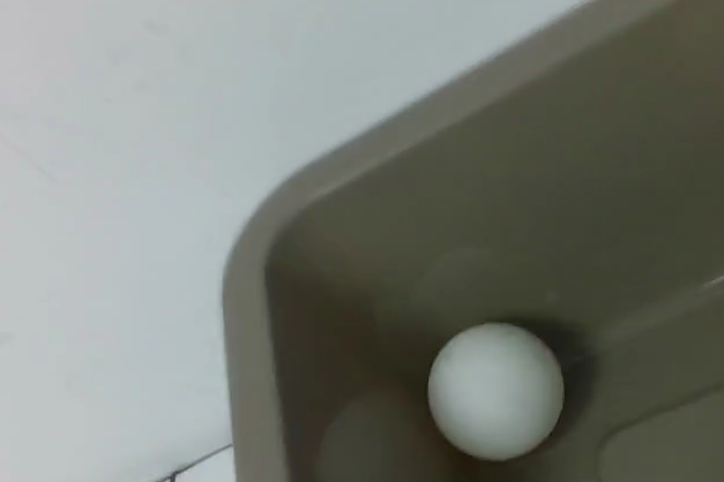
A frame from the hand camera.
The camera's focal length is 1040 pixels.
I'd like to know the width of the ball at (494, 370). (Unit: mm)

Edge to edge, the ball at (494, 370) spans 37mm.

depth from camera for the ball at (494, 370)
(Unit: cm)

The ball at (494, 370) sits 27.3cm from the camera.

